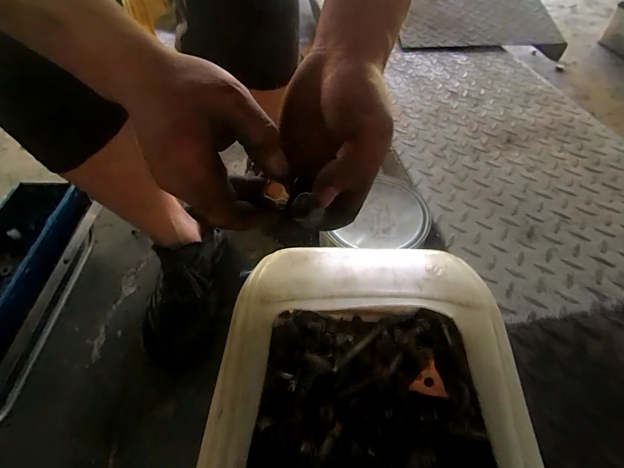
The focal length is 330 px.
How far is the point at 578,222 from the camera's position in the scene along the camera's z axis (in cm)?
49.6

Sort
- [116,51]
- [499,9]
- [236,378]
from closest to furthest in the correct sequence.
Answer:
[116,51]
[236,378]
[499,9]

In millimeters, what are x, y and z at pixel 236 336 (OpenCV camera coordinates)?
(-75, 101, 325)

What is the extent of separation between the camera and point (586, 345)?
1.263 feet

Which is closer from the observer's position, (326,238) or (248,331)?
(248,331)

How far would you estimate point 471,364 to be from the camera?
11.06 inches

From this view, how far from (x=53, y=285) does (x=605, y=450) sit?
71.7 centimetres

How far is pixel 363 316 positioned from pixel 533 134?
52.4cm

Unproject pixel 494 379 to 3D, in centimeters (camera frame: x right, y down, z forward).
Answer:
(15.1, 12.1, 27.4)

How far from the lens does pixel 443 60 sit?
86.0cm

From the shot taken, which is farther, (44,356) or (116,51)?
(44,356)

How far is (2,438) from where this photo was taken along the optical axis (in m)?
0.471

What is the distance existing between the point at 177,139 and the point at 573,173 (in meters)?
0.651

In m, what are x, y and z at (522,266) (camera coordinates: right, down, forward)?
(0.288, 0.045, 0.453)

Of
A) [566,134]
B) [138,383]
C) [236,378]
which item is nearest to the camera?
[236,378]

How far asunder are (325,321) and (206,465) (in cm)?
21.1

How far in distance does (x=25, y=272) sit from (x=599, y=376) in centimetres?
73.3

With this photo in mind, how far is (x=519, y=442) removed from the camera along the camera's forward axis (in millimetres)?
253

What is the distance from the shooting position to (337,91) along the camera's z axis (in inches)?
8.84

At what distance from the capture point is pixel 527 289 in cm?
42.9

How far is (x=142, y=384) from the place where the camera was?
0.491 m

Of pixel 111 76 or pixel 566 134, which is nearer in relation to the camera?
pixel 111 76
